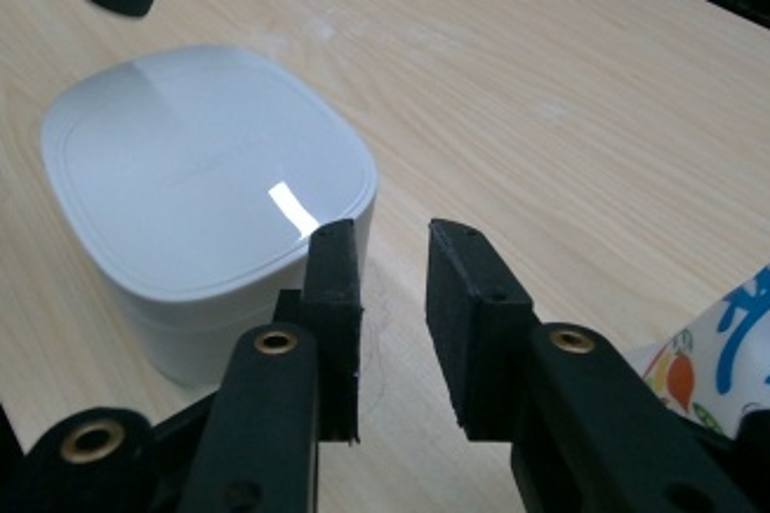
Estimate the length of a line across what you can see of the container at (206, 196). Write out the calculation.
Actual size ≈ 7.4 cm
Opposite edges: (97, 266), (331, 107)
Apparent size = √((331 - 97)² + (266 - 107)²) = 283 px
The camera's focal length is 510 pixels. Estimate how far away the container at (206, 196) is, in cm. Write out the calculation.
Distance = focal length · actual size / apparent size = 510 · 7.4 / 283 = 13.3 cm
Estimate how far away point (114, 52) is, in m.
0.341
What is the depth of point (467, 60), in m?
0.368
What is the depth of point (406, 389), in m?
0.216
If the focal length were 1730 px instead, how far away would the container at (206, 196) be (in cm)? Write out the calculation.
Distance = focal length · actual size / apparent size = 1730 · 7.4 / 283 = 45.2 cm
